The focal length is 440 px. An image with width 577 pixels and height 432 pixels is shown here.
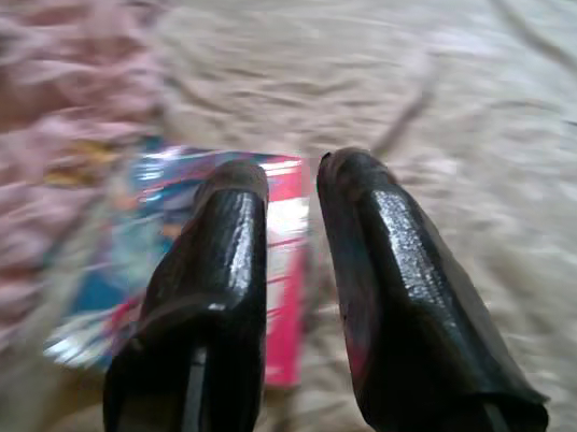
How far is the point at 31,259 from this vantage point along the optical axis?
0.289m

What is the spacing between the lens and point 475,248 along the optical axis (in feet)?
1.112

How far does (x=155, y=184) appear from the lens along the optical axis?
35.9 cm

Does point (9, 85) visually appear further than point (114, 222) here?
Yes

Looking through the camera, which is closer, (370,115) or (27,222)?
(27,222)

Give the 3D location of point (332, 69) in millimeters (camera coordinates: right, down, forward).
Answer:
(54, -185, 531)

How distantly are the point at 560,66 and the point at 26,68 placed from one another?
2.065ft

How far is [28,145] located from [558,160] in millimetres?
496

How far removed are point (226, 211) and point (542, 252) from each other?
0.340 metres

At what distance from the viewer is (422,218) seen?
2.70 inches

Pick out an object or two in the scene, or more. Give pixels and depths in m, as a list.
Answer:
- book [122,256]: 0.305 m

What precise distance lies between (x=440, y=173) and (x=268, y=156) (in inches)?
6.38

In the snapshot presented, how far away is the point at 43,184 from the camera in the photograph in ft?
1.111

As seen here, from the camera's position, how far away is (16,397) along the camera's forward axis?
257mm

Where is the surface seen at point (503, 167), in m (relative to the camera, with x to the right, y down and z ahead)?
(0.204, -0.047, 0.407)

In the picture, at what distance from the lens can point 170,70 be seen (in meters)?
0.514

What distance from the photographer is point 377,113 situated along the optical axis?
18.32 inches

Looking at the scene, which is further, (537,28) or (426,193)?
(537,28)
